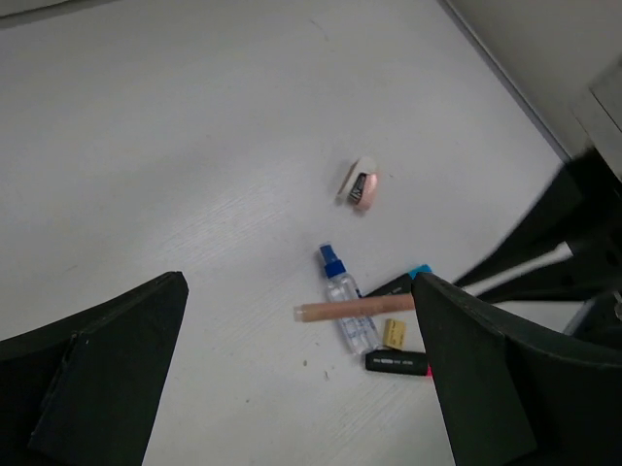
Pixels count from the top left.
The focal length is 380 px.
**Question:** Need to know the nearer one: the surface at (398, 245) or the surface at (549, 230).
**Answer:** The surface at (549, 230) sits closer.

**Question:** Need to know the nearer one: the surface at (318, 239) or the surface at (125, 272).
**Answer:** The surface at (125, 272) sits closer.

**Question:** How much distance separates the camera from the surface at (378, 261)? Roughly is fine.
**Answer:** It's about 48 cm away.

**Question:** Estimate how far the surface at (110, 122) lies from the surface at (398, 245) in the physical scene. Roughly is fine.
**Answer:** 37 cm or so.

